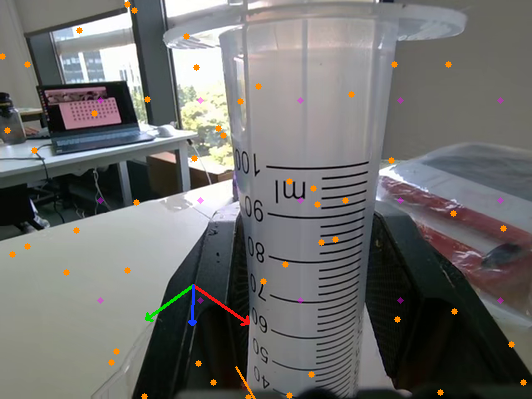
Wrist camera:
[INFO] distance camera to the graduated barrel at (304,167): 2.6in
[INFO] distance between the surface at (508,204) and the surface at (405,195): 3.7in
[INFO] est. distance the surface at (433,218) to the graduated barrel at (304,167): 12.1in
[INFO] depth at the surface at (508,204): 12.4in
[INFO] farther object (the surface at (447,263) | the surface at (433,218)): the surface at (433,218)
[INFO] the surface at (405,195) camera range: 14.1in
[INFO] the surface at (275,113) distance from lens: 2.6in
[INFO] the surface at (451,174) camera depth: 14.8in
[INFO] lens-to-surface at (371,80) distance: 2.5in
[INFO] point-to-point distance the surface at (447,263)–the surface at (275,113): 1.8in
